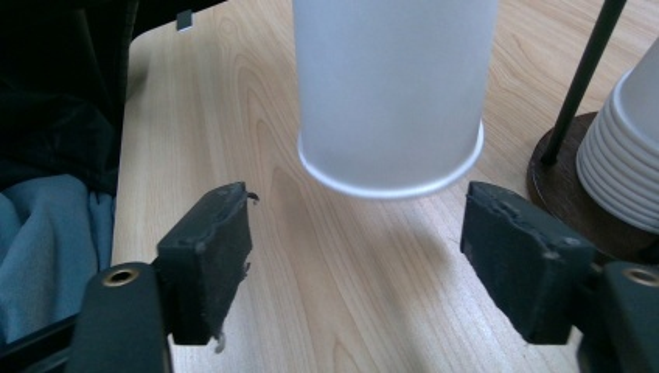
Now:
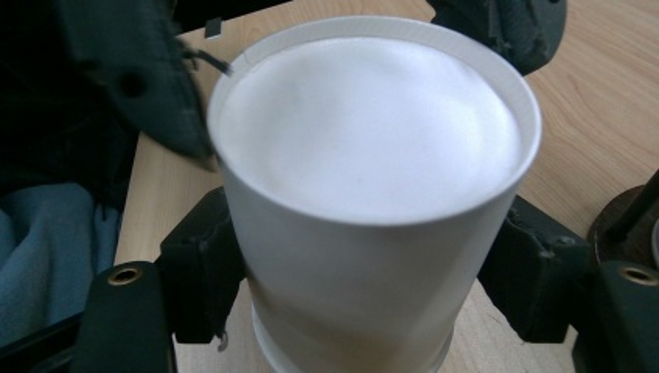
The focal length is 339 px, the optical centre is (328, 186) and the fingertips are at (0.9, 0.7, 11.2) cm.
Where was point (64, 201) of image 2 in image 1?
[59, 191]
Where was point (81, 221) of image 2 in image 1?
[78, 208]
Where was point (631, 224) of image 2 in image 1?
[558, 145]
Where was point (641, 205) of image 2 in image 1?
[564, 119]
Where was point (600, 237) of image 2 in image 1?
[537, 163]
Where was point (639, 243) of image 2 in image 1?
[567, 165]
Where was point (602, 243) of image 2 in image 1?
[538, 169]
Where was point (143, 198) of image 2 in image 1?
[134, 180]
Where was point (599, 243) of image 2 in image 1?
[536, 169]
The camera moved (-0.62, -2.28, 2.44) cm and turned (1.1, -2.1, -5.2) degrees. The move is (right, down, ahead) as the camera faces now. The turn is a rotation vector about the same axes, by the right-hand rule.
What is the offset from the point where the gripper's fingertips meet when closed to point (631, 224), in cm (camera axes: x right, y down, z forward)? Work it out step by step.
In image 1: (558, 145)
Lens distortion: small
With the camera's turn undone = (558, 145) rotated by (-1.1, 2.1, 5.2) degrees = (579, 173)
Shift in x = 579 − 631 = -52 px
Pixels from centre = 579 − 328 = 251 px
Depth = (focal length × move right − pixels from centre × move ahead) / shift = (339 × (-0.62) − 251 × 2.44) / (-52) = (-210.18 − 612.44) / (-52) = -822.62 / (-52) = 15.8 cm
Right of the camera ≈ 14.3 cm
Down from the camera ≈ 1.8 cm
From the fingertips = (right, down, depth) − fingertips = (14.3, 1.8, 15.8) − (0.9, 0.7, 11.2) = (13.4, 1.1, 4.6) cm
Is that point where the fingertips would close? no
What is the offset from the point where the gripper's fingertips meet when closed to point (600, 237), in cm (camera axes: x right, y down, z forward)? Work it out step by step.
In image 1: (537, 163)
Lens distortion: small
With the camera's turn undone = (537, 163) rotated by (-1.1, 2.1, 5.2) degrees = (555, 189)
Shift in y = 189 − 237 = -48 px
Pixels from centre = 189 − 186 = 3 px
Depth = (focal length × move down − pixels from centre × move ahead) / shift = (339 × (-2.28) − 3 × 2.44) / (-48) = (-772.92 − 7.32) / (-48) = -780.24 / (-48) = 16.3 cm
Right of the camera ≈ 13.3 cm
Down from the camera ≈ 2.5 cm
From the fingertips = (right, down, depth) − fingertips = (13.3, 2.5, 16.3) − (0.9, 0.7, 11.2) = (12.4, 1.8, 5.1) cm
Is that point where the fingertips would close? no
